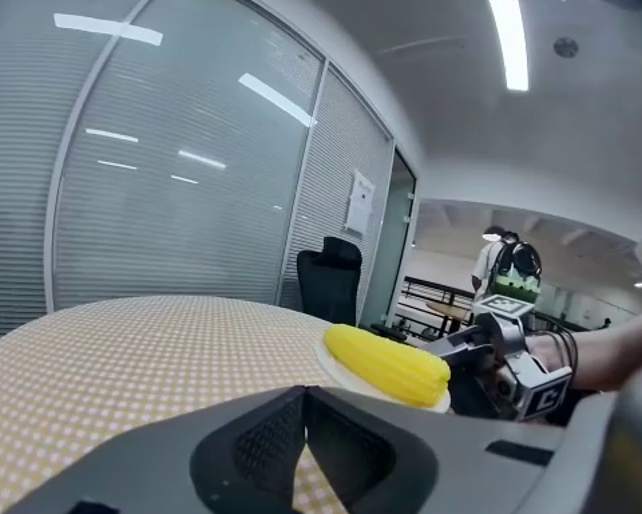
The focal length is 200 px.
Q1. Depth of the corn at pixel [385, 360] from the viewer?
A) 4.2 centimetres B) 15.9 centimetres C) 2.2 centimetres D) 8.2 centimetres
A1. B

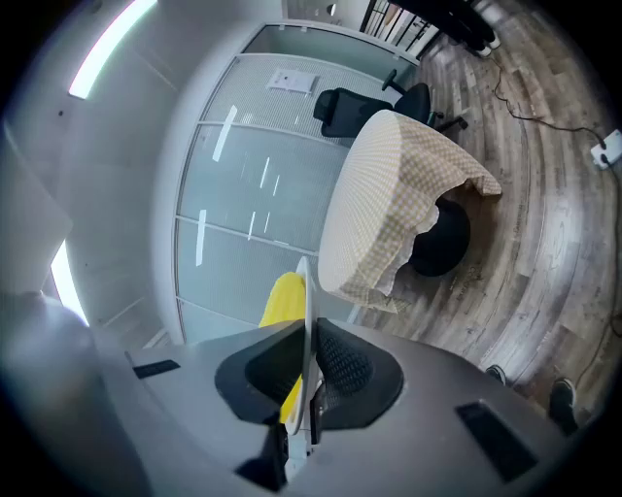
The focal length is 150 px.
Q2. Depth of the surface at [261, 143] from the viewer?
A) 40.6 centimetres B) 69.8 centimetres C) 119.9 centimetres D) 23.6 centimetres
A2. C

